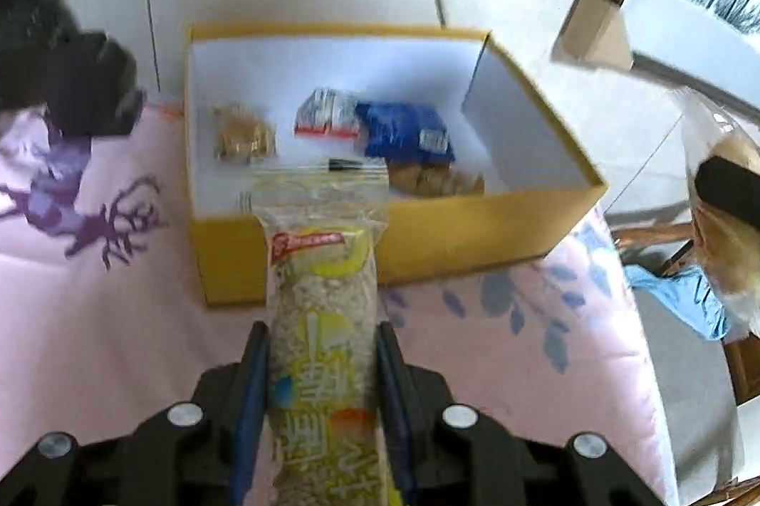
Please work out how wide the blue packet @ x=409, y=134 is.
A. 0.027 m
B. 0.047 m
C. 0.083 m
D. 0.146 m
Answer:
C
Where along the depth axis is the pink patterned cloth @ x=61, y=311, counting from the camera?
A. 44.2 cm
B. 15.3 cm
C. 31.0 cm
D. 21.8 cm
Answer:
C
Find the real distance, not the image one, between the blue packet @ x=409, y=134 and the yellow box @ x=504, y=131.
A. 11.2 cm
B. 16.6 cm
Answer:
A
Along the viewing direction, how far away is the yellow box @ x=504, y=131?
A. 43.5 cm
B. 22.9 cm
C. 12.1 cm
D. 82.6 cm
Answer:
A
